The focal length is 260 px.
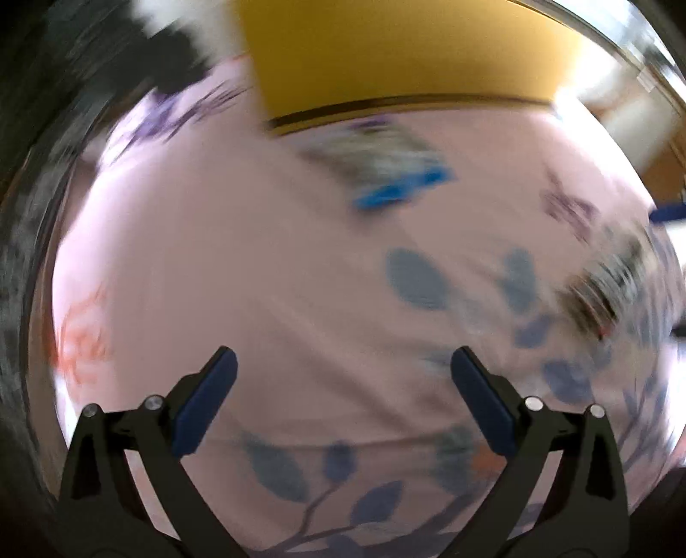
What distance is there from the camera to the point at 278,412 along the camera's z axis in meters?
0.113

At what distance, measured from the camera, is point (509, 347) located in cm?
11.5

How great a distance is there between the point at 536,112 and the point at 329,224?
0.265 metres

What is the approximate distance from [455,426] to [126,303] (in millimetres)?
220

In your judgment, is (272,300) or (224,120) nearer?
(272,300)

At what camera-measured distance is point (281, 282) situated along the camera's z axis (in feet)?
0.452

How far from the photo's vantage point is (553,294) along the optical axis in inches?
4.80

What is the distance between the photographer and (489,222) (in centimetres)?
14.2

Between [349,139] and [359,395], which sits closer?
[359,395]

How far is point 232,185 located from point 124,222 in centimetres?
11.5

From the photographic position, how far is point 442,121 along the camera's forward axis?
17.9cm

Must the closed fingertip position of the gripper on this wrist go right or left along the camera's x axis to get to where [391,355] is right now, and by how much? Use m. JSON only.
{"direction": "right", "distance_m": 0.023}

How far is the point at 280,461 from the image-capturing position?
0.339 ft

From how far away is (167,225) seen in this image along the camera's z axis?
0.162 m

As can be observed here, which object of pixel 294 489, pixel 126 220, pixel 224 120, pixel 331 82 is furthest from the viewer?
pixel 224 120

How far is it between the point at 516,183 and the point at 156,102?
1.519ft

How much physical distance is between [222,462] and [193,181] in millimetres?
195

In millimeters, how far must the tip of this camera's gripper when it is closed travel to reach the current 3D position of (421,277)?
53

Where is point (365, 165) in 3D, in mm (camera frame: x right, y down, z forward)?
(16, -72, 164)

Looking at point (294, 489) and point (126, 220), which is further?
point (126, 220)

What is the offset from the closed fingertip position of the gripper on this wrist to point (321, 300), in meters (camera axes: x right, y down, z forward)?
(-0.010, -0.021, 0.002)

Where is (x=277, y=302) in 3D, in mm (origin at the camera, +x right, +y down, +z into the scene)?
(-34, 15, 134)

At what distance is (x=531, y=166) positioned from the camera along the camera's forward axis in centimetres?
15.8

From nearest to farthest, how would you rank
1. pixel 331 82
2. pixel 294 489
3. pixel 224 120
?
pixel 294 489 < pixel 331 82 < pixel 224 120

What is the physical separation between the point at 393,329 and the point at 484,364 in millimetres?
51

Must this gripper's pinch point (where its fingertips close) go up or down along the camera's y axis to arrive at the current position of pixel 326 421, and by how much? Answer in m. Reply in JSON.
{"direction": "down", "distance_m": 0.035}

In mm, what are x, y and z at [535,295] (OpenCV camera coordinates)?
(112, 12, 123)
